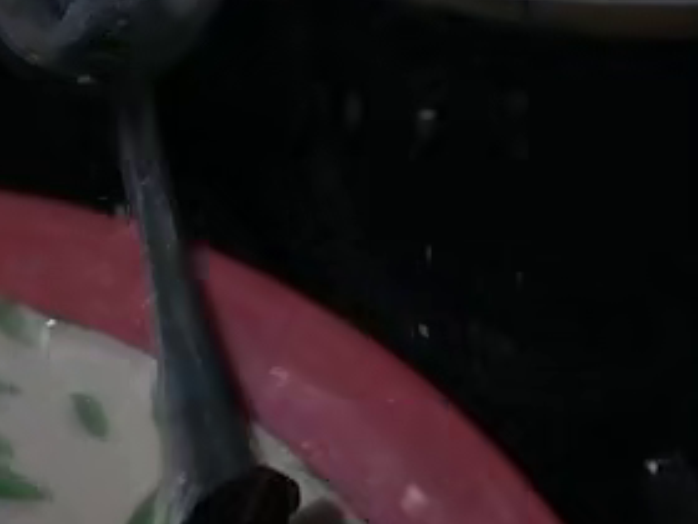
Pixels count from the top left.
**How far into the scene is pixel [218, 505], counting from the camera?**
0.091 m.

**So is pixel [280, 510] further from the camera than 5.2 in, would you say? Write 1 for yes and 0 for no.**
0

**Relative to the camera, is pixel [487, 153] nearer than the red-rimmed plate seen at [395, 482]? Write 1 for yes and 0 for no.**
0

